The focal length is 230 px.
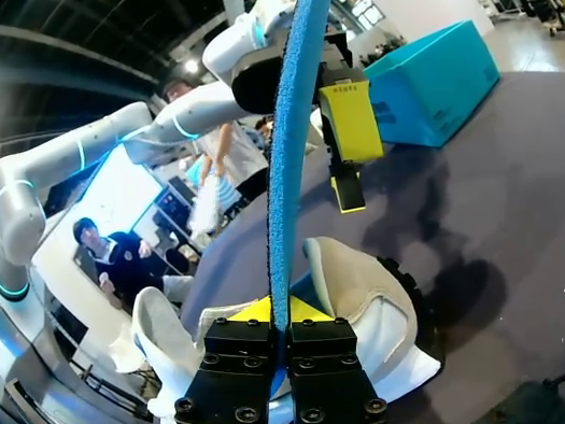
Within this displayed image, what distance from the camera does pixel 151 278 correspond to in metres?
1.593

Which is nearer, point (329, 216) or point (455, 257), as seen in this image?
point (455, 257)

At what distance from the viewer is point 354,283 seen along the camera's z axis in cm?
10.8

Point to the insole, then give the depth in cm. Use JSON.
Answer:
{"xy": [287, 131], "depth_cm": 6.7}

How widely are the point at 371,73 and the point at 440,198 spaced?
53.1cm

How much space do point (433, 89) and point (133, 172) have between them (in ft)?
7.095

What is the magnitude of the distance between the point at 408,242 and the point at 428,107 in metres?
0.202

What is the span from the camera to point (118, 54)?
316.4cm

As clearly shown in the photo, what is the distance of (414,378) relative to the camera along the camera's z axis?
0.096 meters

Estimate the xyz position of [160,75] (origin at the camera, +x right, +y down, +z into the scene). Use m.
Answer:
(-3.475, -3.908, 4.949)

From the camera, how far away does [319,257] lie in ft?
0.368

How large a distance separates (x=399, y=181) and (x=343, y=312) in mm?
260

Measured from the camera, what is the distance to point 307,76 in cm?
6.0

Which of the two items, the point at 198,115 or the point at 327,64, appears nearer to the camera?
the point at 327,64

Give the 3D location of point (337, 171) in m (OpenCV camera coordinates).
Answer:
(0.048, -0.036, 0.194)

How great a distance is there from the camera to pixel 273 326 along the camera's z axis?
90 millimetres

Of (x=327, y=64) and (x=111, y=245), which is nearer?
(x=327, y=64)

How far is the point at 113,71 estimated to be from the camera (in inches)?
136.19
